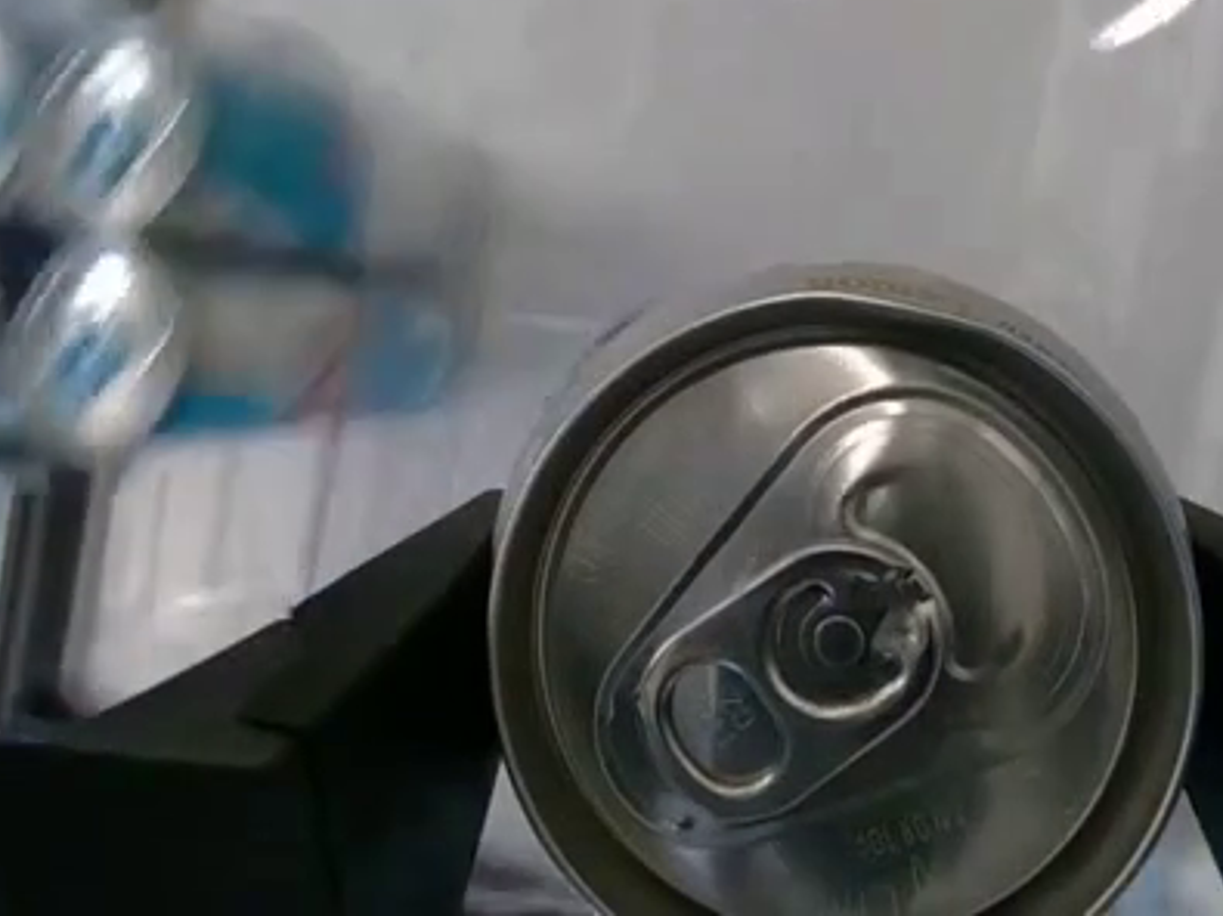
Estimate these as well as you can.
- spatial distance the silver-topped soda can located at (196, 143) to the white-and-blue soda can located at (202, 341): 5.1 cm
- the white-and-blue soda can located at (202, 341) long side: 13.0 cm
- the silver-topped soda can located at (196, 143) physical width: 4.9 cm
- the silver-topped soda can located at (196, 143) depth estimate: 25.2 cm
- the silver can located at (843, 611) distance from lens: 7.4 cm
